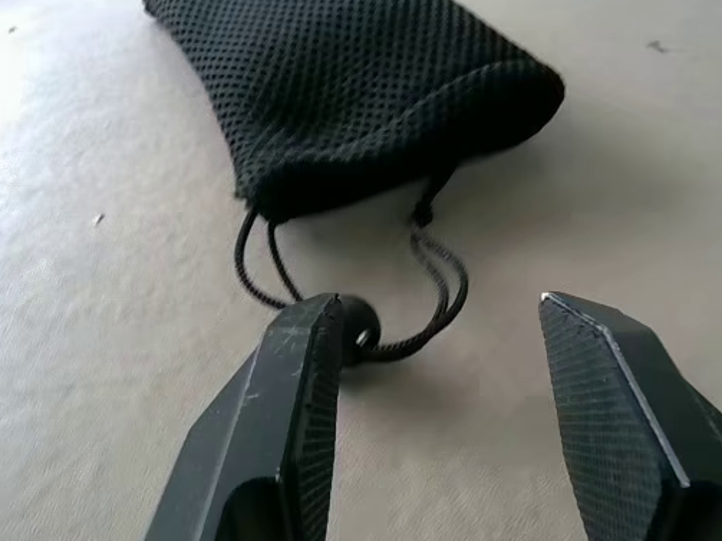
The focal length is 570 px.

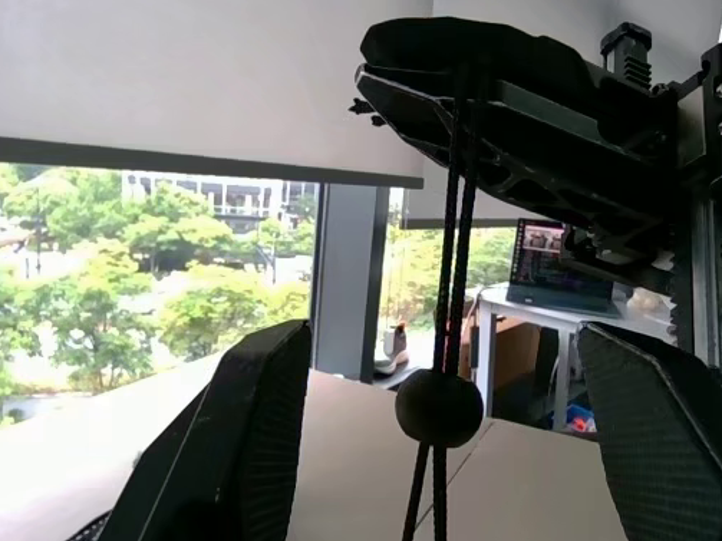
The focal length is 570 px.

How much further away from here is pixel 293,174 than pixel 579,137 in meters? 0.729 m
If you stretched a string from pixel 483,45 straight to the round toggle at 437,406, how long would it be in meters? 0.080 m
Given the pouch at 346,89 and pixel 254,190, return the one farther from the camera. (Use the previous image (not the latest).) The pouch at 346,89
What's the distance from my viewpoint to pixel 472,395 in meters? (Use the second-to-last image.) 0.119 m
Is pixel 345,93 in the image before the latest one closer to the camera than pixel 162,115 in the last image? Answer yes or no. Yes
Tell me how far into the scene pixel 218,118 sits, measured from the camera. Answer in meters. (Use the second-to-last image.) 0.175 m
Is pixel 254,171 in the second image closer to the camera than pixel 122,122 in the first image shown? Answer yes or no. No
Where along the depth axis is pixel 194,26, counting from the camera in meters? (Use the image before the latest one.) 0.209 m
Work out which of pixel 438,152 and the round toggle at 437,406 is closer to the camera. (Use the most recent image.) The round toggle at 437,406
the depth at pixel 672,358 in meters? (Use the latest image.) 0.077 m
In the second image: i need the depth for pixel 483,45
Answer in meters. 0.126 m
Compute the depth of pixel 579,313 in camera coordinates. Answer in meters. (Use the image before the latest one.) 0.085 m
